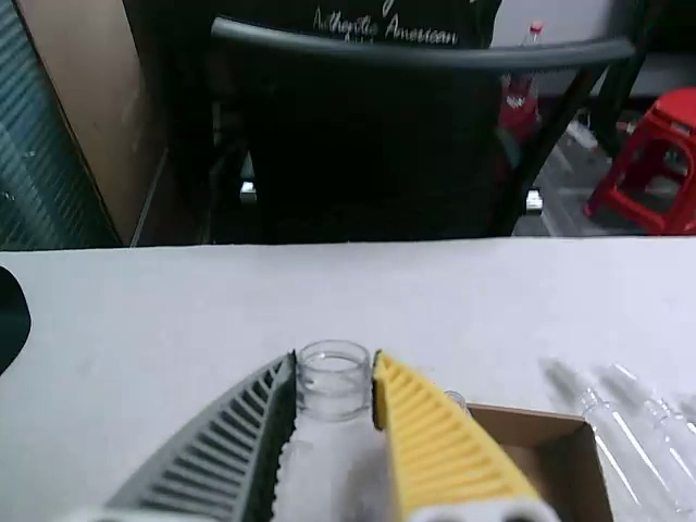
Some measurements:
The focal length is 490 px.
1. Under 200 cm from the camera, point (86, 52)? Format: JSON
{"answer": true}
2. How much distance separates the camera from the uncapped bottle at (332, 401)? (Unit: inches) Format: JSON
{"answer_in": 4.9}
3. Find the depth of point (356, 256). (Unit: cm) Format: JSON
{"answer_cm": 56.0}
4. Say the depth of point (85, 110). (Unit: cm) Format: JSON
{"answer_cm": 101.5}
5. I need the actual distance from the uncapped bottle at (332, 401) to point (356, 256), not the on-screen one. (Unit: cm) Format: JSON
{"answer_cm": 43.9}
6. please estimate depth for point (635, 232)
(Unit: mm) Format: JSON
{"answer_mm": 1630}
